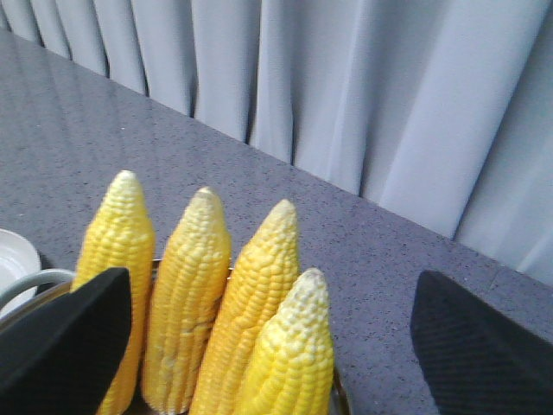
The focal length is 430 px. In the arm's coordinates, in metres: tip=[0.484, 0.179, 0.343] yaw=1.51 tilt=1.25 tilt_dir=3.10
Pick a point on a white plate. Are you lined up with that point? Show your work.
White plate: pixel (20, 261)
Spot straight below the gripper: below the picture
Gap right in the picture: about -0.285 m
Gap up in the picture: about 0.242 m
Picture right, in the arm's axes = (cos(yaw), sin(yaw)) = (cos(1.51), sin(1.51)) = (0.061, 0.998)
Picture up, in the arm's axes = (-sin(yaw), cos(yaw)) = (-0.998, 0.061)
Move = gap right * picture right + gap up * picture up = -0.285 * (0.061, 0.998) + 0.242 * (-0.998, 0.061) = (-0.259, -0.270) m
New position = tip + move = (0.484, 0.179) + (-0.259, -0.270) = (0.225, -0.091) m
Length of the move = sqrt((-0.259)^2 + (-0.270)^2) = 0.374 m
Lined up (within 0.02 m)? 0.374 >= 0.02, so no
